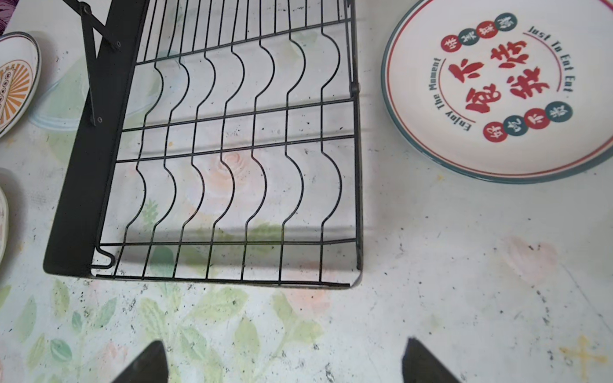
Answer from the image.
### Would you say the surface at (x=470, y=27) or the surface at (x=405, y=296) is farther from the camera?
The surface at (x=470, y=27).

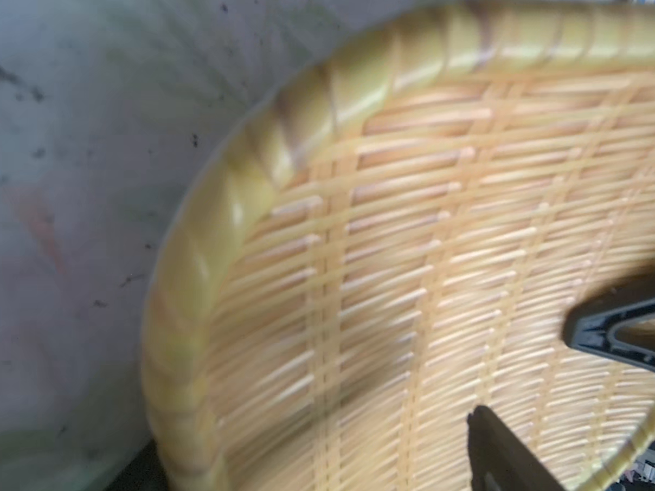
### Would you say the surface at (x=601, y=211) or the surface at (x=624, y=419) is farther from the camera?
The surface at (x=624, y=419).

